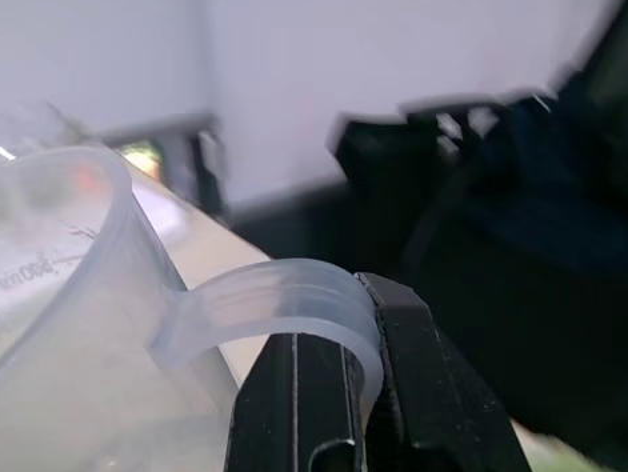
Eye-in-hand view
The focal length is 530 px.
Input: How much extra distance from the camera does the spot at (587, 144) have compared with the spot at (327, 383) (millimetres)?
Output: 878
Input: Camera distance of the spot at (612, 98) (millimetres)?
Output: 932
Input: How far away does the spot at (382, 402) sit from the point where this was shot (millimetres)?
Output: 68
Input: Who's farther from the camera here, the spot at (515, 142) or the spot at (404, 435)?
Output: spot at (515, 142)
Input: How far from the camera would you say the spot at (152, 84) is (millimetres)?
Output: 841
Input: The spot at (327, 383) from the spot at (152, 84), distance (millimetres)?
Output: 860
